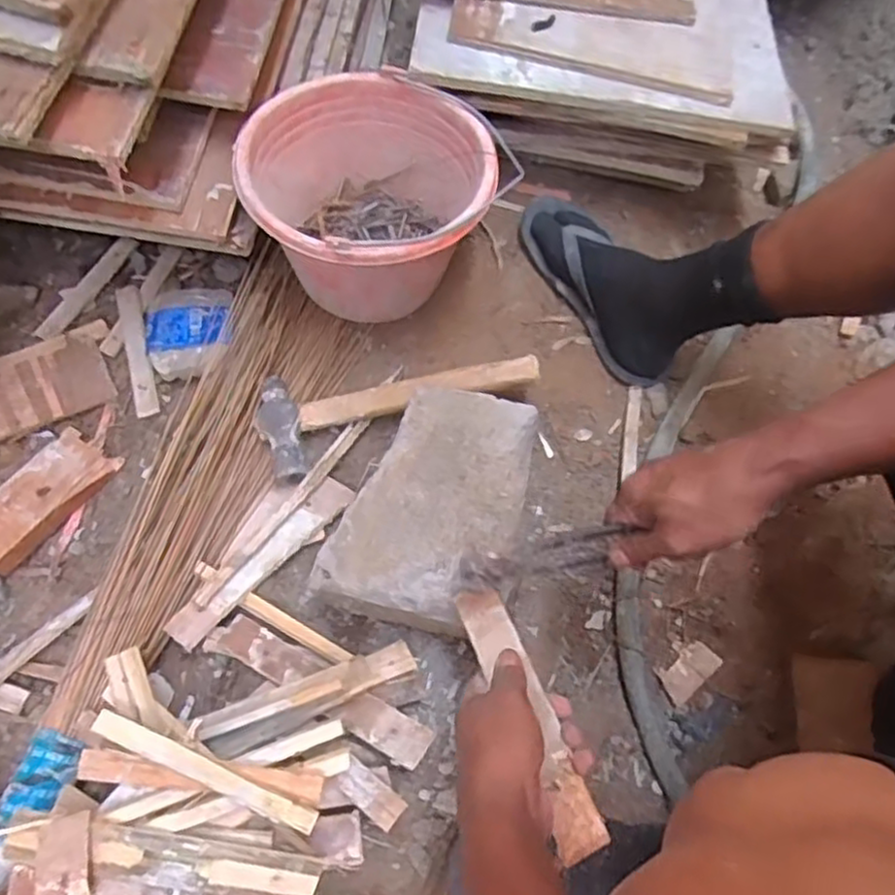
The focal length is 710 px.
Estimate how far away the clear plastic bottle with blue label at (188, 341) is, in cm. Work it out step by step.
Opposite edges: (186, 289), (186, 379)
Real size ≈ 10.1 cm
Size in pixels = 379 - 289 = 90 px
Distance = focal length × real size / size in pixels = 710 × 10.1 / 90 = 79.7 cm
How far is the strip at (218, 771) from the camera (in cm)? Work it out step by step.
Opposite edges: (96, 718), (313, 826)
Real size ≈ 17.7 cm
Size in pixels = √((313 - 96)² + (826 - 718)²) = 242 px
Distance = focal length × real size / size in pixels = 710 × 17.7 / 242 = 51.9 cm
